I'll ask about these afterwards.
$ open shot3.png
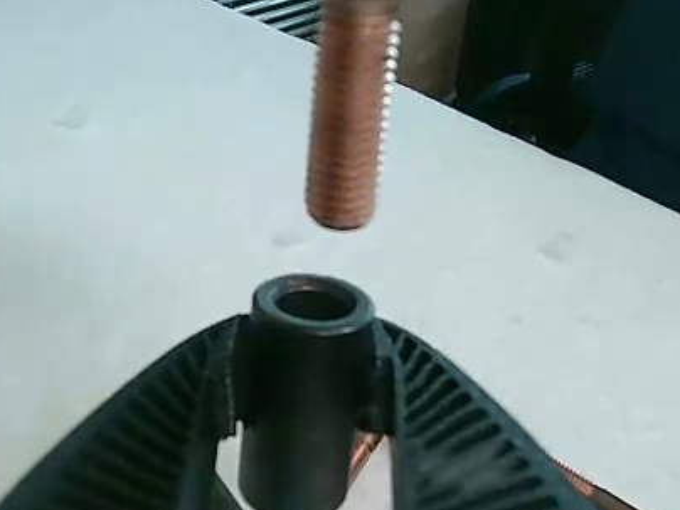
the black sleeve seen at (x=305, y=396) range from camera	12.4 cm
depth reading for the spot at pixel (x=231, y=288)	33.4 cm
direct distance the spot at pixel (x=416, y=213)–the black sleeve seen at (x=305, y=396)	29.3 cm
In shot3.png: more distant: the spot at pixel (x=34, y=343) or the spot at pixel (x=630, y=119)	the spot at pixel (x=630, y=119)
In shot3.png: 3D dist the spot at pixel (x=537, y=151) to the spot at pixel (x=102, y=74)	28.1 cm
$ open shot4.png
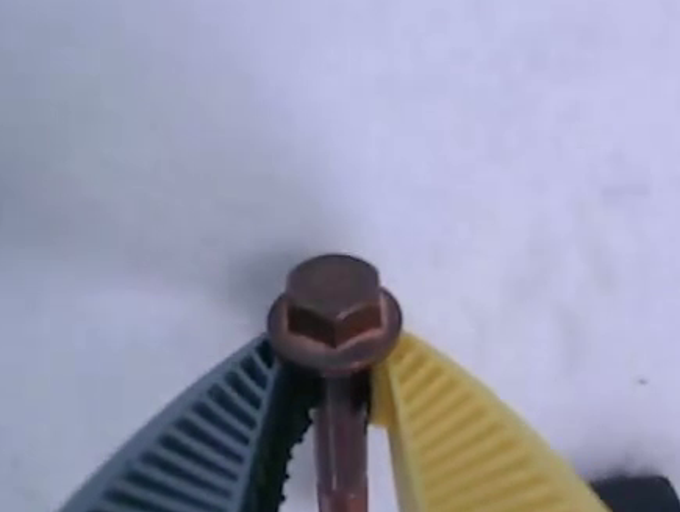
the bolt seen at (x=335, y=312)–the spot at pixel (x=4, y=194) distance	6.5 cm
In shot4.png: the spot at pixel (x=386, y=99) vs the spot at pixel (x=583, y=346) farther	the spot at pixel (x=583, y=346)
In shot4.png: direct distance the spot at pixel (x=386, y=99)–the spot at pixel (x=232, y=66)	2.6 cm
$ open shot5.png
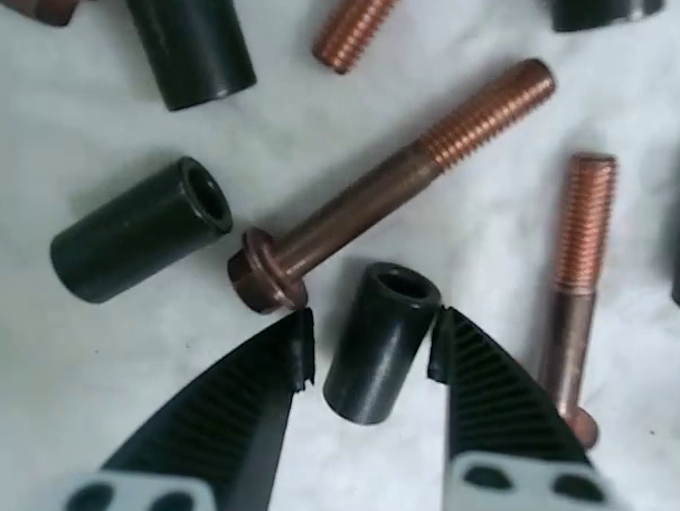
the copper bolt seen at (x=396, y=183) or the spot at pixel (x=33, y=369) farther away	the spot at pixel (x=33, y=369)
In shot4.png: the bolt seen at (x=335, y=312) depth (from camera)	10.6 cm
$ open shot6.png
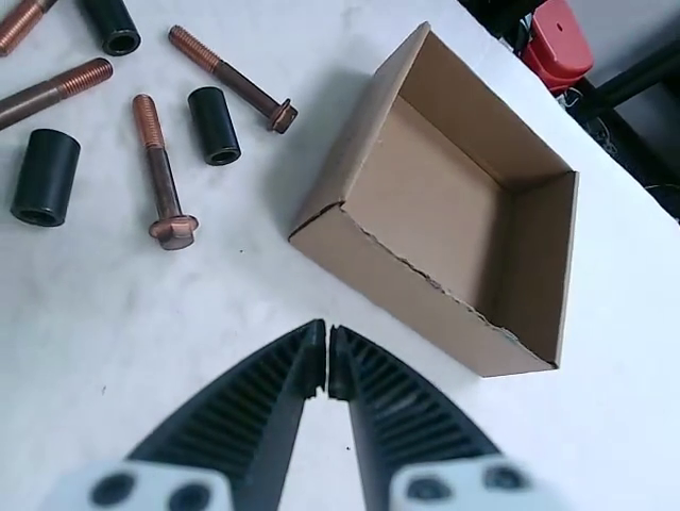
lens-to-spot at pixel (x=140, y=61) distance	22.7 cm
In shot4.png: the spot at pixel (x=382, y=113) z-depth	11.8 cm
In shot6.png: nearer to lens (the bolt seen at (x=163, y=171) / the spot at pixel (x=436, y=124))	the bolt seen at (x=163, y=171)
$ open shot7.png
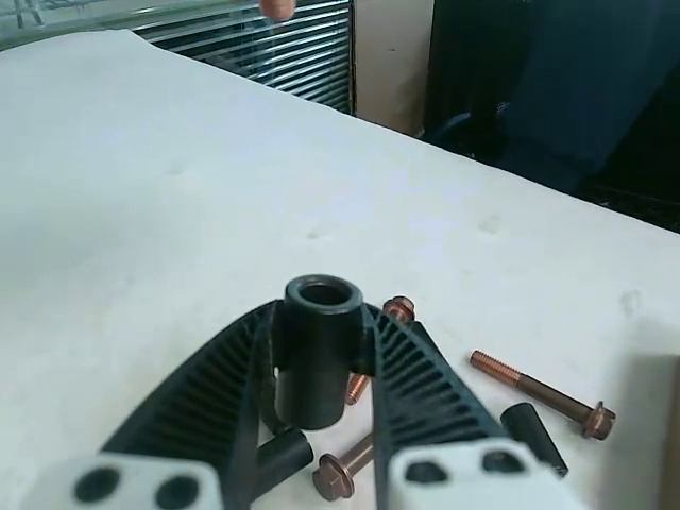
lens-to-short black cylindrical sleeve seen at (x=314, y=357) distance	12.3 cm
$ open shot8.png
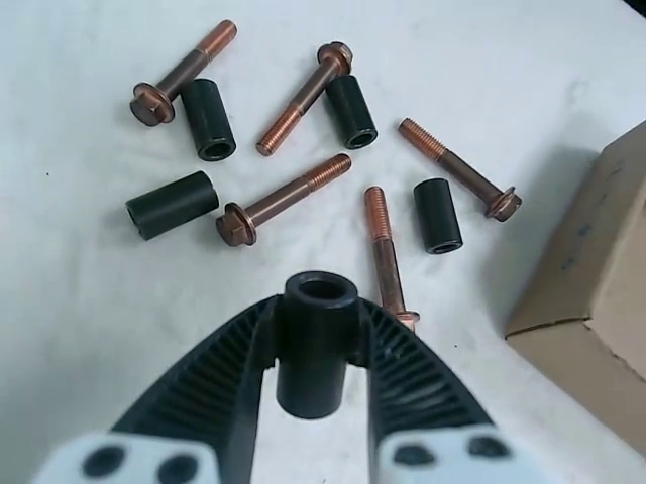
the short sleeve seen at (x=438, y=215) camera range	22.0 cm
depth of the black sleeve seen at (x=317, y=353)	12.3 cm
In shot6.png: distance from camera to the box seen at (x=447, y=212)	31.4 cm
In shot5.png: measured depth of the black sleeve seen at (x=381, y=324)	10.8 cm
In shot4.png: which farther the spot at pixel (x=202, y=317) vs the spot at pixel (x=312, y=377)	the spot at pixel (x=202, y=317)
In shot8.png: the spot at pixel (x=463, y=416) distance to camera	8.6 cm
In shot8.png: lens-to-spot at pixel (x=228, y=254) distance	20.0 cm
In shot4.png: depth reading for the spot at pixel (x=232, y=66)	11.5 cm
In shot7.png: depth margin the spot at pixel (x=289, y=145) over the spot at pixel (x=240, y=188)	7.9 cm
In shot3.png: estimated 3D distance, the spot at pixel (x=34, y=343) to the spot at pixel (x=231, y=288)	8.3 cm
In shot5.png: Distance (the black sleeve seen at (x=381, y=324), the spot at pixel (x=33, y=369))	9.2 cm
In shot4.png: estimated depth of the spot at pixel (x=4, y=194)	12.7 cm
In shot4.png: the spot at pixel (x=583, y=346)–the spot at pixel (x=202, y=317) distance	7.4 cm
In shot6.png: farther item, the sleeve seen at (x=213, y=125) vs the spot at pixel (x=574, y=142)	the spot at pixel (x=574, y=142)
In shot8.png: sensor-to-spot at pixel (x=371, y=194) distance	22.3 cm
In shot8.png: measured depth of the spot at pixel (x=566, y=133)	28.6 cm
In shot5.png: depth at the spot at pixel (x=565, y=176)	10.7 cm
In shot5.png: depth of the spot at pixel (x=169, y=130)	10.6 cm
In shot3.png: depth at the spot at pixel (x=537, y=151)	49.4 cm
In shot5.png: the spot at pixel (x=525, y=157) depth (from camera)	10.6 cm
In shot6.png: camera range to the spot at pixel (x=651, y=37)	209.2 cm
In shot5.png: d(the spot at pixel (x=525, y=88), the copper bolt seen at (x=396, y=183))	2.9 cm
